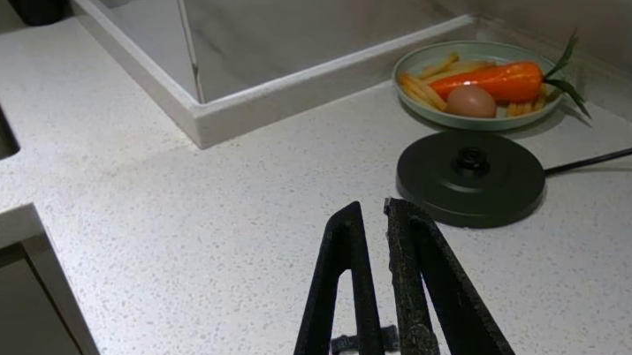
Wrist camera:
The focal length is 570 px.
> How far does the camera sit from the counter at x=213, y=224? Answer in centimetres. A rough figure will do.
54 centimetres
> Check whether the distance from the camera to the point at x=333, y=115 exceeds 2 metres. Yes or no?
no
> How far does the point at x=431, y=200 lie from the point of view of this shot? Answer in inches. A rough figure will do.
21 inches
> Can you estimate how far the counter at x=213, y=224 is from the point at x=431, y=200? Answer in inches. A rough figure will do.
8 inches
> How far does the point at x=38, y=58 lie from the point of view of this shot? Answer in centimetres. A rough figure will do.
86 centimetres
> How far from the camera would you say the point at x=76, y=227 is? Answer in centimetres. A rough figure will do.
55 centimetres
